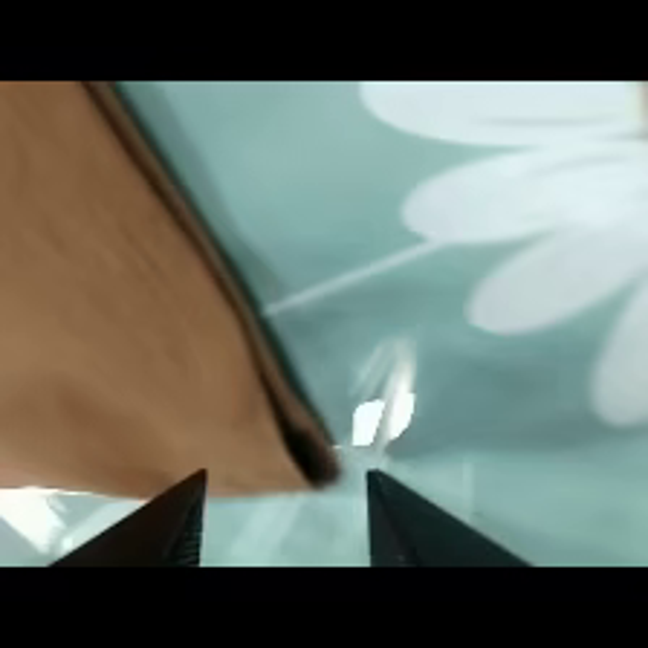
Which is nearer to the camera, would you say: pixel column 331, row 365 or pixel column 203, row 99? pixel column 203, row 99
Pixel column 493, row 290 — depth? 5.5 inches
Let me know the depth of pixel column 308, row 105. 5.2 inches
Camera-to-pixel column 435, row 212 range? 5.3 inches
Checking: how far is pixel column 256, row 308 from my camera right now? 6.9 inches
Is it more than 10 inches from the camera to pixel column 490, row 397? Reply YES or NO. NO
